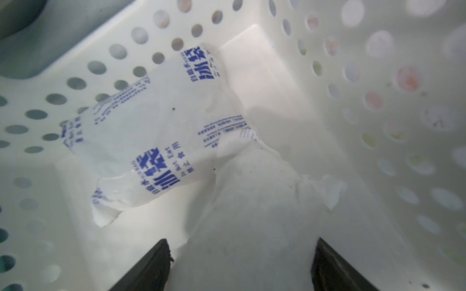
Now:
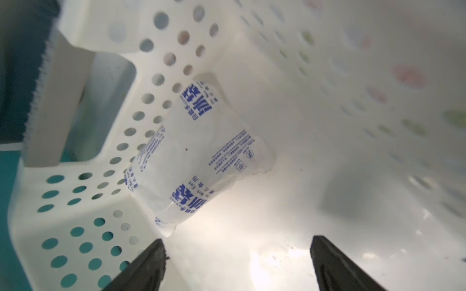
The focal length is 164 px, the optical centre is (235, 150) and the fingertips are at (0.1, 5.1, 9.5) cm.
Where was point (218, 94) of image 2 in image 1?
[221, 70]
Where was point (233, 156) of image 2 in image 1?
[227, 135]
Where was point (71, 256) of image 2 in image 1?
out of view
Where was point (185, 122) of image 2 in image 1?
[180, 80]
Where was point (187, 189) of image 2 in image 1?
[160, 156]
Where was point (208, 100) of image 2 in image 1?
[211, 69]
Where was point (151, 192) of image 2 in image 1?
[103, 151]
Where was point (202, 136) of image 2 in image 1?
[197, 101]
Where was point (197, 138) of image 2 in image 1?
[191, 101]
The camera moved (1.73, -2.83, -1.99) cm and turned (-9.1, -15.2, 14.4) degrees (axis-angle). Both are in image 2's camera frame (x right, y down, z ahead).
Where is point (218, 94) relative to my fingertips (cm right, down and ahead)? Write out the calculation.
Same point in image 1: (221, 70)
Lens distortion: small
Corrected for the turn = (221, 70) rotated by (9.1, 15.2, -14.4) degrees = (240, 36)
Disparity in y = 36 − 94 = -58 px
Pixels from centre = 36 − 150 = -114 px
Depth = (focal length × move down − pixels from centre × move ahead) ÷ disparity = (164 × (-2.83) − (-114) × (-1.99)) ÷ (-58) = (-464.12 − 226.86) ÷ (-58) = -690.98 ÷ (-58) = 11.9 cm
Right of the camera ≈ -1.2 cm
Down from the camera ≈ -3.8 cm
Offset = (right, down, depth) − fingertips = (-1.2, -3.8, 11.9) − (0.1, 5.1, 9.5) = (-1.3, -8.9, 2.4) cm
Between the fingers? no
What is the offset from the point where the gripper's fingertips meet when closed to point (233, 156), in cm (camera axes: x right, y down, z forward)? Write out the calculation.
Same point in image 1: (227, 135)
Lens distortion: small
Corrected for the turn = (227, 135) rotated by (9.1, 15.2, -14.4) degrees = (264, 105)
Disparity in y = 105 − 156 = -51 px
Pixels from centre = 105 − 150 = -45 px
Depth = (focal length × move down − pixels from centre × move ahead) ÷ disparity = (164 × (-2.83) − (-45) × (-1.99)) ÷ (-51) = (-464.12 − 89.55) ÷ (-51) = -553.67 ÷ (-51) = 10.9 cm
Right of the camera = (x − centre x) × depth ÷ focal length = (233 − 235) × 10.9 ÷ 164 = -0.1 cm
Down from the camera = (y − centre y) × depth ÷ focal length = (156 − 150) × 10.9 ÷ 164 = 0.4 cm
Offset = (right, down, depth) − fingertips = (-0.1, 0.4, 10.9) − (0.1, 5.1, 9.5) = (-0.2, -4.7, 1.4) cm
Between the fingers? no
